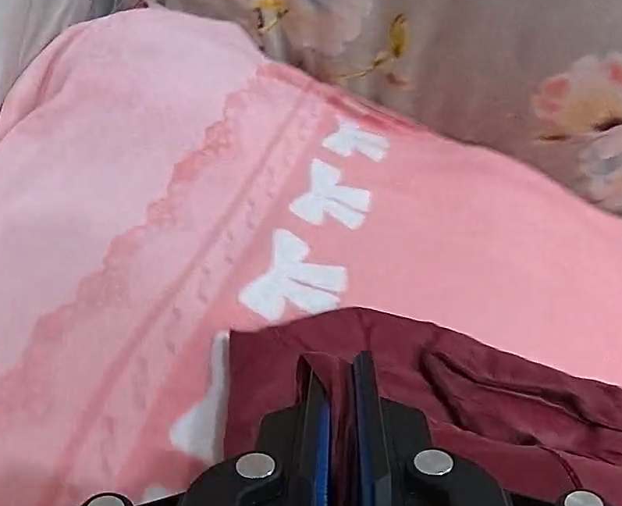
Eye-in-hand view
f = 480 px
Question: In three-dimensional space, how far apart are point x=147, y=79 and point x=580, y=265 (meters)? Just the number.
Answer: 0.62

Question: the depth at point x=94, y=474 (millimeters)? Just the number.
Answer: 280

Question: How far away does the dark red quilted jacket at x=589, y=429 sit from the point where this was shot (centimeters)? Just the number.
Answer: 38

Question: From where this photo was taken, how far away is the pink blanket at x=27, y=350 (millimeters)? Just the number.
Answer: 329

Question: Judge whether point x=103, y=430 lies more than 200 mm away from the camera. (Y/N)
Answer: Y

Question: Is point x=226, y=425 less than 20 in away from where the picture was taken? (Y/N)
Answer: Y

